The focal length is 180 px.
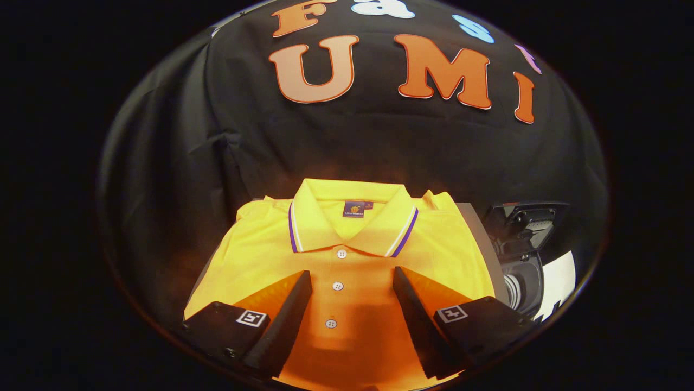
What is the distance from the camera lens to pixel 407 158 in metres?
0.620

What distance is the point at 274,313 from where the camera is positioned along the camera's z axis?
2.81 inches

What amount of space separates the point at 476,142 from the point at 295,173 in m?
0.774

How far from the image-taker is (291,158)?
0.680 metres

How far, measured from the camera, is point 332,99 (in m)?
0.499

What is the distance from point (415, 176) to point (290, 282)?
0.652 meters

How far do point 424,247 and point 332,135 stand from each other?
55.3 centimetres

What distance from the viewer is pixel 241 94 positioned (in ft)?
1.506

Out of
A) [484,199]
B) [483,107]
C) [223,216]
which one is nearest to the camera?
[483,107]

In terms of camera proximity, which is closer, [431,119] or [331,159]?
[431,119]

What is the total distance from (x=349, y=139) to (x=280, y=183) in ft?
1.316

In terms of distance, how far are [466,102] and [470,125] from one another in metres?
0.105

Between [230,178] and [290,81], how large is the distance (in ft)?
1.628

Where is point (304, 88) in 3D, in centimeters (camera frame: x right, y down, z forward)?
(-16.2, -43.1, 47.0)

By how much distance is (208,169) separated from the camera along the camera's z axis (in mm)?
486

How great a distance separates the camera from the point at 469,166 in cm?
59.8

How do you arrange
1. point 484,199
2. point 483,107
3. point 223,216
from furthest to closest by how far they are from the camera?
1. point 484,199
2. point 223,216
3. point 483,107

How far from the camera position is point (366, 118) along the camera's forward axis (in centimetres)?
53.9

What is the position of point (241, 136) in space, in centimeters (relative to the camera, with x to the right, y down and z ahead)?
(-46.0, -29.5, 57.2)

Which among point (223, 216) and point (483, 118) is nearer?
point (483, 118)

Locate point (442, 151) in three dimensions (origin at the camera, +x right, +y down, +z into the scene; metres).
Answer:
(0.343, -0.202, 0.580)

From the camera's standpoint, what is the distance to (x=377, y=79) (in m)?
0.431
